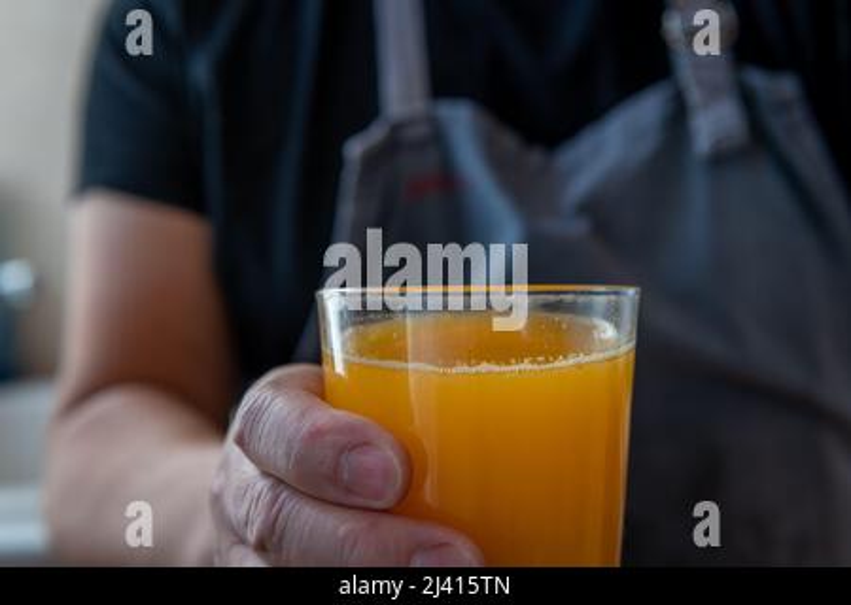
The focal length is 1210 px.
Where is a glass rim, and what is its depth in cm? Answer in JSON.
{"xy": [494, 288], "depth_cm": 28.6}
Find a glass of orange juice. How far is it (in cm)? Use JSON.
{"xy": [496, 407], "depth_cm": 29.3}
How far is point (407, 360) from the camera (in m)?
0.29
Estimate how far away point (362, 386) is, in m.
0.30
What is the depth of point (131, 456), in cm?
43.7
